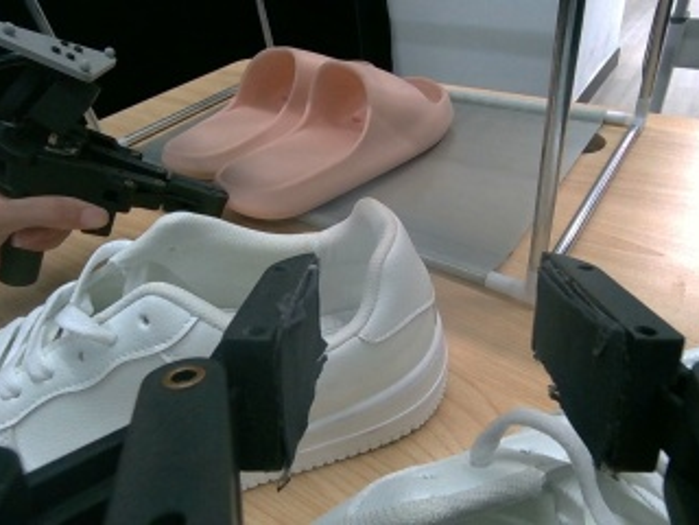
(1) From the camera's point of view, is the spot at pixel (66, 368) or the spot at pixel (289, 121) farther away?
Solution: The spot at pixel (289, 121)
(2) Could you figure out which of the spot at pixel (525, 453) and the spot at pixel (282, 502) is farther away?
Solution: The spot at pixel (282, 502)
(3) Please compare the spot at pixel (628, 438) and the spot at pixel (470, 480) and say which is nearer to the camera.
Solution: The spot at pixel (628, 438)
(4) Could you work out the distance between the spot at pixel (470, 480) and the spot at pixel (221, 195)?
Solution: 11.1 inches
(5) What's the distance from my viewpoint to the spot at pixel (221, 195)?
Solution: 13.6 inches
(6) how far apart the spot at pixel (66, 368) and the spot at pixel (289, 121)
Solution: 12.9 inches
